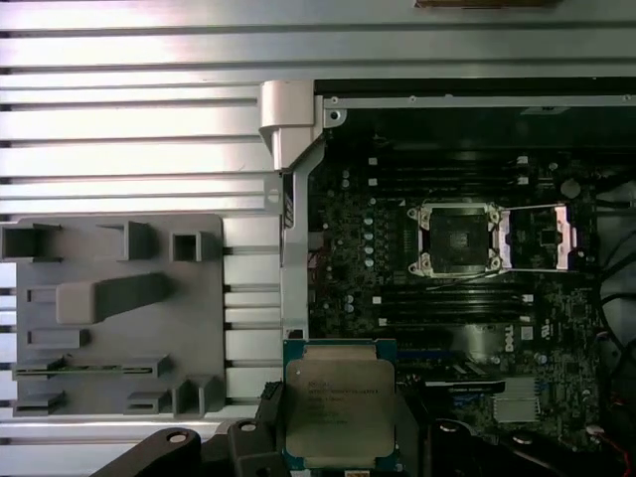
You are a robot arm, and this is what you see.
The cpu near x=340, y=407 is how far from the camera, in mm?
152 mm

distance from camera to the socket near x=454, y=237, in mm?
395 mm

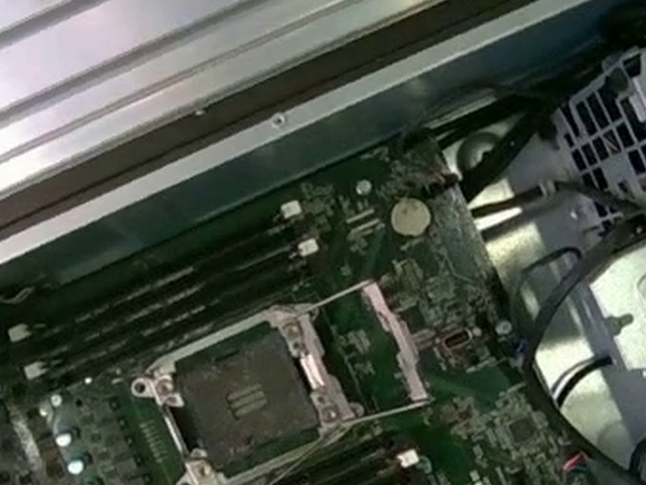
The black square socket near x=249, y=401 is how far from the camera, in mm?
378 mm

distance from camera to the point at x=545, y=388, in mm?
385 mm

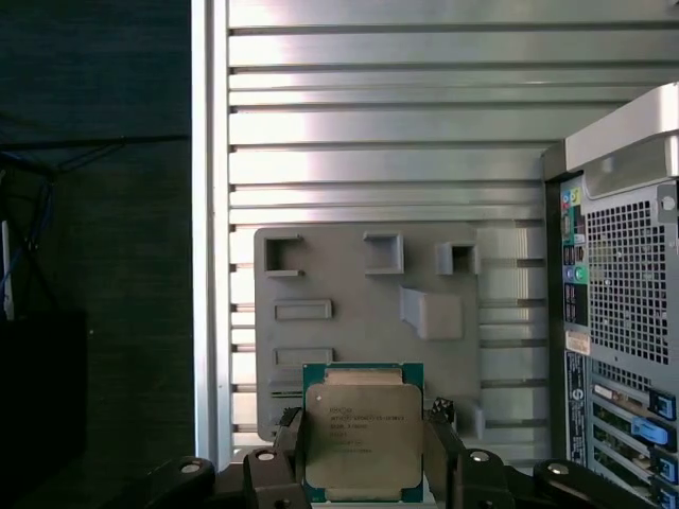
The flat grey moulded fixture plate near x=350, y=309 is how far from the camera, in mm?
409 mm

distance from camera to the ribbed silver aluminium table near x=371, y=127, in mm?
419 mm

